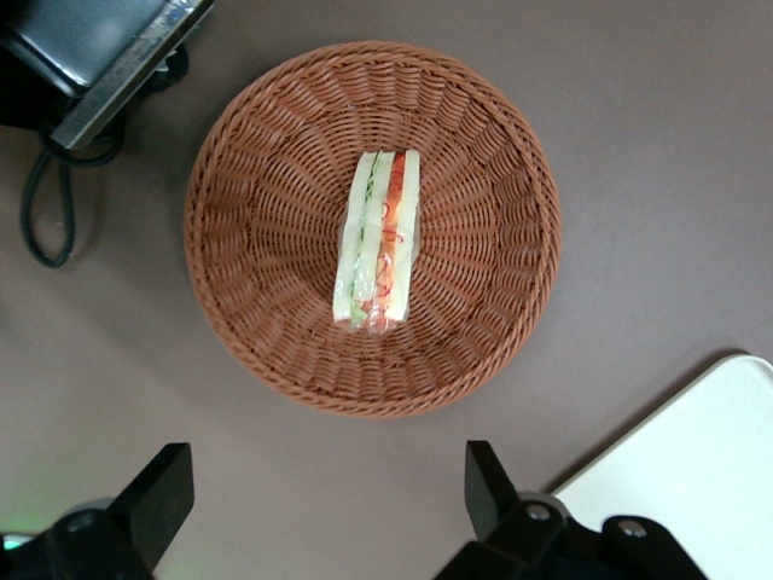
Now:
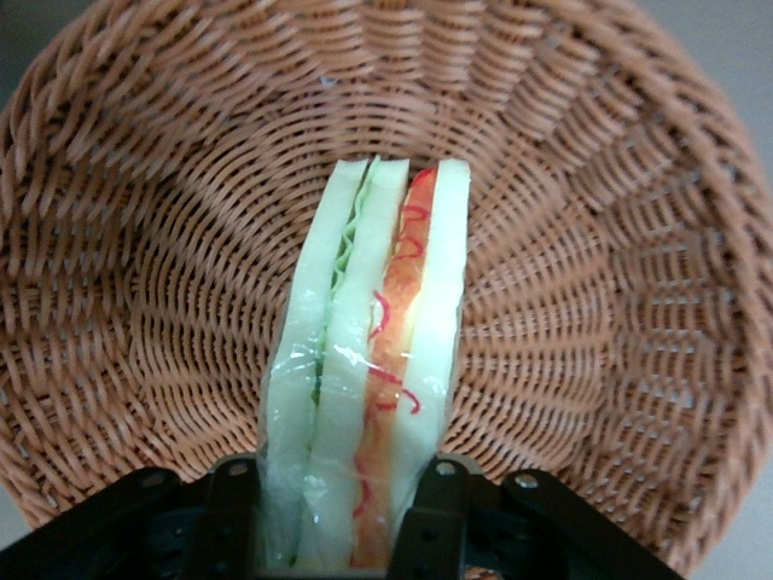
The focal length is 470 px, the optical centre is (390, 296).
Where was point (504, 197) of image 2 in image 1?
[438, 159]
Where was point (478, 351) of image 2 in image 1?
[429, 235]
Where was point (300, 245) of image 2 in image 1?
[340, 186]
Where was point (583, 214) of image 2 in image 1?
[477, 166]
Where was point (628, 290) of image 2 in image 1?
[502, 204]
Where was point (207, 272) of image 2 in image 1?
[292, 202]
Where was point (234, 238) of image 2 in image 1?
[306, 184]
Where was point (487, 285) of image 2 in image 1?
[431, 202]
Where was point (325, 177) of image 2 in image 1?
[352, 152]
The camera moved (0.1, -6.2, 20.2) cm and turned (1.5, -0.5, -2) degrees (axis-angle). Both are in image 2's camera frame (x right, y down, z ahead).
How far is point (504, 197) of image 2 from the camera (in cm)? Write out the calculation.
Match in image 1: (438, 159)
Lens distortion: small
With the camera's turn undone = (438, 159) rotated by (-1.5, 0.5, 2) degrees = (446, 174)
Disparity in x = 446 - 504 = -58 px
Pixels from centre = 446 - 390 = 56 px
Depth = (focal length · move right - pixels from centre · move ahead) / disparity = (470 · 0.1 - 56 · 20.2) / (-58) = (47 - 1131.2) / (-58) = -1084.2 / (-58) = 18.7 cm
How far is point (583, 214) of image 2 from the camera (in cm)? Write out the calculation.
Match in image 1: (477, 166)
Lens distortion: small
With the camera's turn undone = (477, 166) rotated by (-1.5, 0.5, 2) degrees = (485, 182)
Disparity in x = 485 - 583 = -98 px
Pixels from centre = 485 - 390 = 95 px
Depth = (focal length · move right - pixels from centre · move ahead) / disparity = (470 · 0.1 - 95 · 20.2) / (-98) = (47 - 1919) / (-98) = -1872 / (-98) = 19.1 cm
